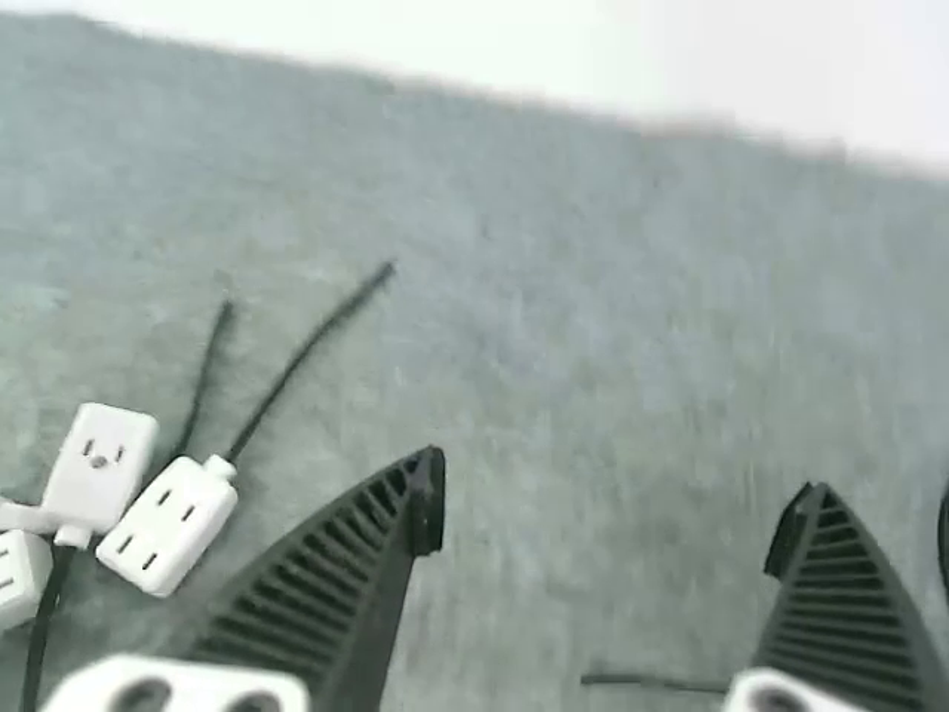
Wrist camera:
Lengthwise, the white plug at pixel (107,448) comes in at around 57 millimetres.
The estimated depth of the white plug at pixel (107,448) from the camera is 280 millimetres.
